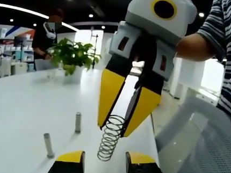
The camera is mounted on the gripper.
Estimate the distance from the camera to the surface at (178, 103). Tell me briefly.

About 367.3 cm.

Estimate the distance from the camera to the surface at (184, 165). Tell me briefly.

About 17.7 cm.

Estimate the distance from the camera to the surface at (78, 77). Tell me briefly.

About 79.7 cm.

